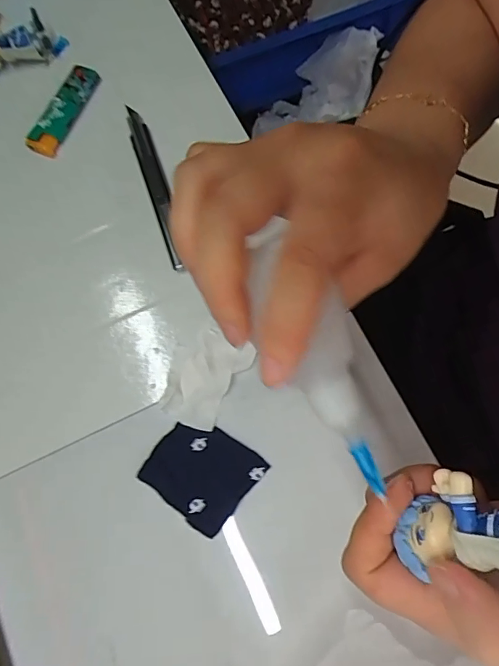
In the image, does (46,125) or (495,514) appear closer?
(495,514)

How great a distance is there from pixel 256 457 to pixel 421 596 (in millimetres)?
136

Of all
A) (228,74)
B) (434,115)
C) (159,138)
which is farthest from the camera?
(228,74)

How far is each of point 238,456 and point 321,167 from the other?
19.2 centimetres

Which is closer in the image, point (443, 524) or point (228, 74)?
point (443, 524)

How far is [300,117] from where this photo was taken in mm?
849

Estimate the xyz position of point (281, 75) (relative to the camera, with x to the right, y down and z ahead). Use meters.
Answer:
(0.054, -0.441, 0.780)

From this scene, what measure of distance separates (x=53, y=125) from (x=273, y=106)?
588mm

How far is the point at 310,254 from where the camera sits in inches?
5.25

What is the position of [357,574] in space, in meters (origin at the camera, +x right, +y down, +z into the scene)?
(0.040, 0.088, 0.166)

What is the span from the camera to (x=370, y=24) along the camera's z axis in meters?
0.719

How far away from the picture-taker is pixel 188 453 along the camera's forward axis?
28.2 centimetres

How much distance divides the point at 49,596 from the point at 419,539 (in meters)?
0.329

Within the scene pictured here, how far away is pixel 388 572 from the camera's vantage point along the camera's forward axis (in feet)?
0.531

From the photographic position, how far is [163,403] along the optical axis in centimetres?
28.8

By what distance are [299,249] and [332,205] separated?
16 mm

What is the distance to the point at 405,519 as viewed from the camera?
163mm

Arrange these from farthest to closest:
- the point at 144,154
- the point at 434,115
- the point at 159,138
the point at 159,138 > the point at 144,154 > the point at 434,115

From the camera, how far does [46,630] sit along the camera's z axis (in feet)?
1.149

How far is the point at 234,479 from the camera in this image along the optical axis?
0.278 meters

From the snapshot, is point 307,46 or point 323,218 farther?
point 307,46

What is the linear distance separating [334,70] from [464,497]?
785 millimetres

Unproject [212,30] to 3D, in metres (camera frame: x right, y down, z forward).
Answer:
(-0.071, -0.583, 0.878)
